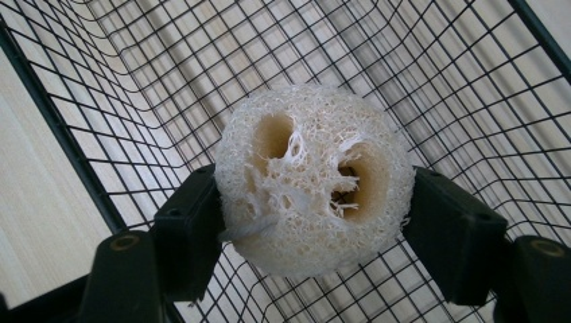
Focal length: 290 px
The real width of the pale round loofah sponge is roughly five centimetres.
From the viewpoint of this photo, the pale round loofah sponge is seven centimetres away.
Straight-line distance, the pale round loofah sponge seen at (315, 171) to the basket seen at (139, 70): fifteen centimetres.
